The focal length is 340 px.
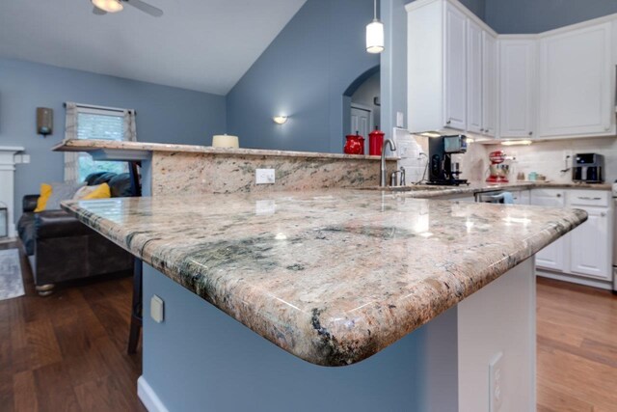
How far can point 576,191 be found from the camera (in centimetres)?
303

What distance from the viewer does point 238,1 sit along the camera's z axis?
5.17m

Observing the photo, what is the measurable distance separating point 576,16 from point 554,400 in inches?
149

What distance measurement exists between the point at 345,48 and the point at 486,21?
1.81m

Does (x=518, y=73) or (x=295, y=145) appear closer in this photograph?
(x=518, y=73)

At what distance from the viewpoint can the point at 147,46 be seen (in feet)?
18.3

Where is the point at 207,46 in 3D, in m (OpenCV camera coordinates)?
(-1.76, -2.78, 5.94)

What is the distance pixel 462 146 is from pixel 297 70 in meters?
3.62

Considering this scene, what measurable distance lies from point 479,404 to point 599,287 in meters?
3.25

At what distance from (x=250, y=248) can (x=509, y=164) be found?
4.38 m

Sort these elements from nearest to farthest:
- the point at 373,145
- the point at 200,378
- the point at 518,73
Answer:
the point at 200,378, the point at 373,145, the point at 518,73

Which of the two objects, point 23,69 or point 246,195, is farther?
point 23,69

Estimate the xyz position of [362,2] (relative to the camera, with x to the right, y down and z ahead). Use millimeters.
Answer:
(736, -2750, 4590)

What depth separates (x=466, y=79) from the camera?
10.4 ft

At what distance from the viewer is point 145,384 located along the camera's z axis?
4.87ft

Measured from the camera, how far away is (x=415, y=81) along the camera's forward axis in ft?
10.1

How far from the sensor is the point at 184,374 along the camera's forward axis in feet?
3.84

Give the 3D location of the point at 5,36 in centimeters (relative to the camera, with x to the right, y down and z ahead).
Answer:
(-429, -240, 481)

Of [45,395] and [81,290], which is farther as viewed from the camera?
[81,290]

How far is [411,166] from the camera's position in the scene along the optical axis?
3.01 metres

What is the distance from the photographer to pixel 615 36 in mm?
3061

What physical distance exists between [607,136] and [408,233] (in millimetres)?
3917

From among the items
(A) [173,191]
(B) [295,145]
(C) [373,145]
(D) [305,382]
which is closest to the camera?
(D) [305,382]
